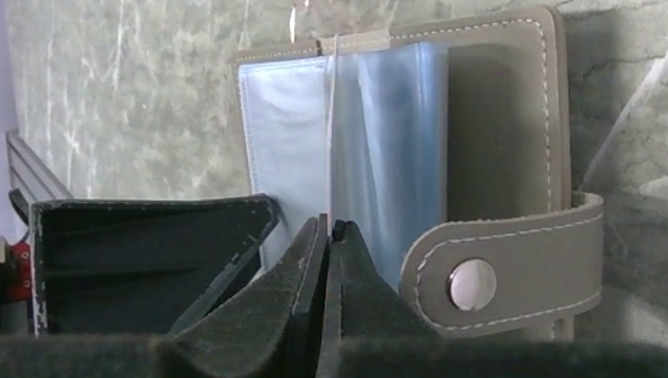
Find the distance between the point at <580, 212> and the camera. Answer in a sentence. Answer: The range from the camera to the point at <580, 212> is 4.9 inches.
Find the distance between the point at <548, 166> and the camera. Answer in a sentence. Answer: The range from the camera to the point at <548, 166> is 5.6 inches.
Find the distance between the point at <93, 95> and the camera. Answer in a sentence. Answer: The range from the camera to the point at <93, 95> is 17.1 inches.
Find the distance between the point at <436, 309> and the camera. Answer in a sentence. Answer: The range from the camera to the point at <436, 309> is 4.7 inches.
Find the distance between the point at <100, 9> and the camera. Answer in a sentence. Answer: The range from the camera to the point at <100, 9> is 15.5 inches.
